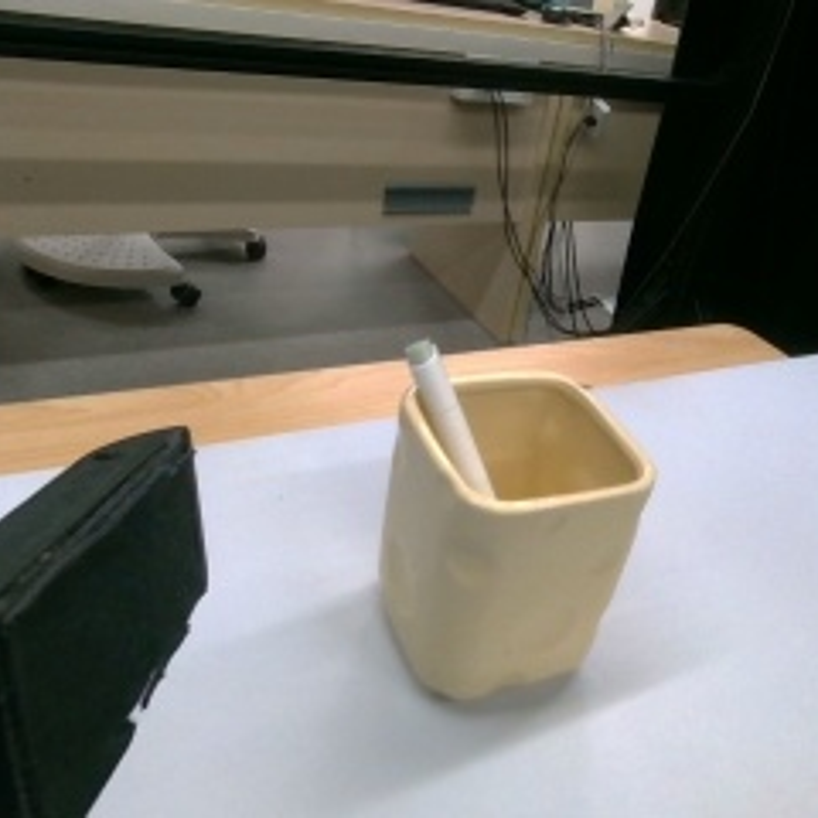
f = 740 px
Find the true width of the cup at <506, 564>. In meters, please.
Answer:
It measures about 0.094 m.
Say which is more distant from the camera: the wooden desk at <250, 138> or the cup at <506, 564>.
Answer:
The wooden desk.
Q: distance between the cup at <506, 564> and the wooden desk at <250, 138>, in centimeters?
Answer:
My estimate is 130.6 cm.
